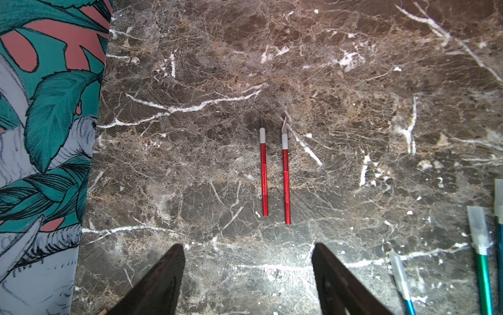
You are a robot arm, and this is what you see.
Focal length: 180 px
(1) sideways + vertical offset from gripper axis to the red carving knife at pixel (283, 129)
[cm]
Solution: 5.2 cm to the right / 0.3 cm up
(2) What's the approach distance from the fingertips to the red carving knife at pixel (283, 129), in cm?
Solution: approximately 17.4 cm
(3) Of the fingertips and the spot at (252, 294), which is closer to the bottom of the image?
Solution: the spot at (252, 294)
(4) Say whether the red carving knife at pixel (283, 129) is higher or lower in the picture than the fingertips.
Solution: higher
